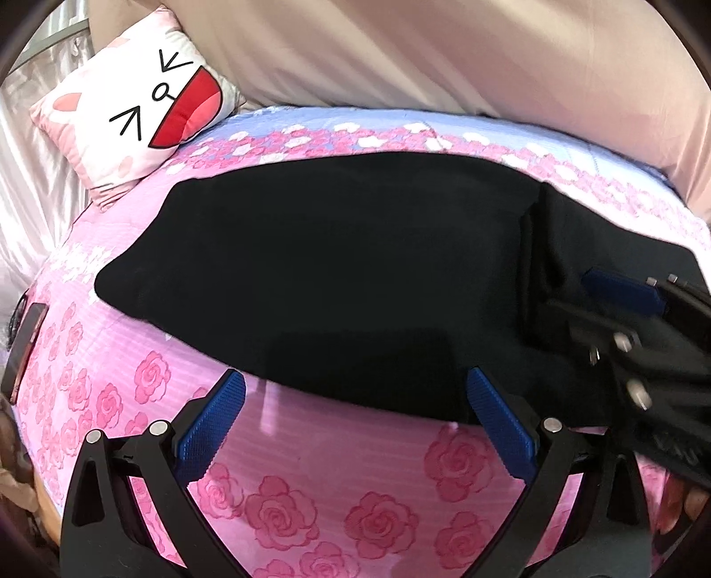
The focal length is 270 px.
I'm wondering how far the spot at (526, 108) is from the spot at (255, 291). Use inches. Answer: Measured in 3D, the distance from the spot at (255, 291) to the spot at (526, 108) is 18.4 in.
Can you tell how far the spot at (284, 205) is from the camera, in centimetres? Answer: Measured from the camera, the spot at (284, 205) is 19.6 cm away.
